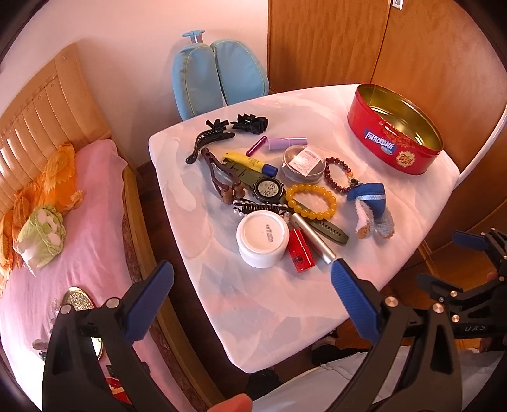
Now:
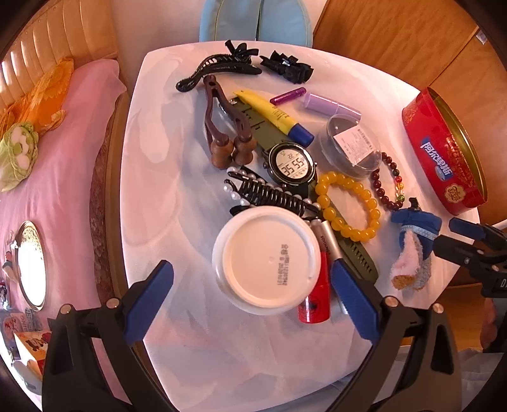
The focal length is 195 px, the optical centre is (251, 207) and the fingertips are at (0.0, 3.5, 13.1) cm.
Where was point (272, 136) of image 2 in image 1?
[253, 176]
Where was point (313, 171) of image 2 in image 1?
[282, 188]
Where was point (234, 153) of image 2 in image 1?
[234, 193]
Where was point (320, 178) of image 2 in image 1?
[287, 191]
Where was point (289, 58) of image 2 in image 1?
[249, 116]
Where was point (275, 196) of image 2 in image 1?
[261, 208]
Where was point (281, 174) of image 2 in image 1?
[263, 196]
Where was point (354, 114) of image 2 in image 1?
[301, 141]
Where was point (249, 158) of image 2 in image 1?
[243, 193]
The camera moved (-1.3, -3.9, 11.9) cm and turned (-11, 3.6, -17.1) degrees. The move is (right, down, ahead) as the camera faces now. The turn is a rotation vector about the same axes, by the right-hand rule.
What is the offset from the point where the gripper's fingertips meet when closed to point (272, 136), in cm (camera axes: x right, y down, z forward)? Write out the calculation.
In image 1: (253, 176)
Lens distortion: too large to triangulate
Depth by eye ≈ 17.7 cm
Right of the camera ≈ 2.0 cm
Down from the camera ≈ -6.8 cm
From the fingertips = (right, down, depth) - fingertips = (2.0, -6.8, 17.7) - (0.0, 3.5, 13.1) = (2.0, -10.3, 4.6) cm
Between the fingers? no
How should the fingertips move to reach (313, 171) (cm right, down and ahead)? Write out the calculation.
In image 1: (282, 188)
Lens distortion: too large to triangulate
Depth by eye ≈ 16.8 cm
Right of the camera ≈ 5.6 cm
Down from the camera ≈ -3.3 cm
From the fingertips = (right, down, depth) - fingertips = (5.6, -3.3, 16.8) - (0.0, 3.5, 13.1) = (5.6, -6.8, 3.7) cm
Between the fingers? no
